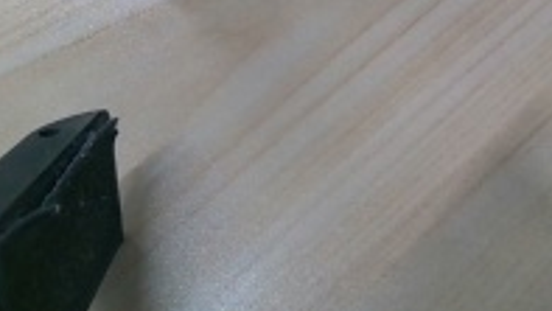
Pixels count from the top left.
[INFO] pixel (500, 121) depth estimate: 4.4 in.
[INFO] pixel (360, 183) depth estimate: 4.3 in.
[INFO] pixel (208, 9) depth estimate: 4.9 in.
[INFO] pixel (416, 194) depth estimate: 4.2 in.
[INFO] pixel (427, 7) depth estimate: 4.9 in.
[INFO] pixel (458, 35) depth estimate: 4.7 in.
